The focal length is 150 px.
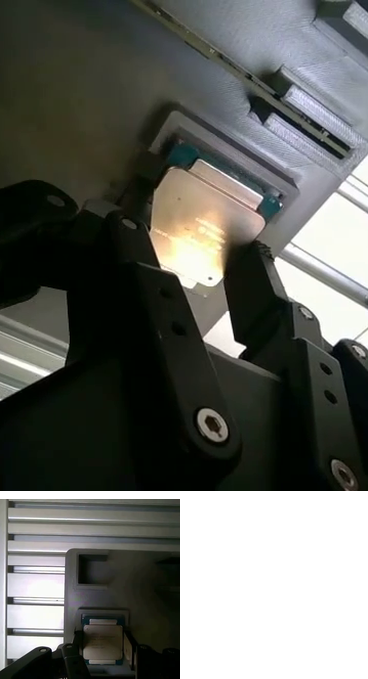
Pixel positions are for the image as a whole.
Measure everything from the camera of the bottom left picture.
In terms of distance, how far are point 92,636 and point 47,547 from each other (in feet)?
0.389

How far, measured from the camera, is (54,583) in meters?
0.185

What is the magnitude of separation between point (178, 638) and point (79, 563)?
0.493 feet

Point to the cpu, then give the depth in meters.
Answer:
(102, 640), 0.156 meters

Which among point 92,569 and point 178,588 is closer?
point 178,588

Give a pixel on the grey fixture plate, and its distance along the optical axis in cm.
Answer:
[140, 585], 17.7 cm

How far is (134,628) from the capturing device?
17.8 cm

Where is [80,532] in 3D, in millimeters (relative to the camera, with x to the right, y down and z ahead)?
(-11, -69, 183)

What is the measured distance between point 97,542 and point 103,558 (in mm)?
32

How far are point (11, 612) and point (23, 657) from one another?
0.112 meters

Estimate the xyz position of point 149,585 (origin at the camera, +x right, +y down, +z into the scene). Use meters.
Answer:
(0.071, -0.004, 0.177)

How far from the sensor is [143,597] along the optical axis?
177 millimetres

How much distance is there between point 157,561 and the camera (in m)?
0.174

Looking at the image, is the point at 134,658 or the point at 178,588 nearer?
the point at 134,658

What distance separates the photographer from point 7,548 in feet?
0.605

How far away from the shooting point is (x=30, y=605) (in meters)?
0.186

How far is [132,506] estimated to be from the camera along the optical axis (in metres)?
0.183

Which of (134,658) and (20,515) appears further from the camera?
(20,515)

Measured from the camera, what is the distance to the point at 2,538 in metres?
0.184
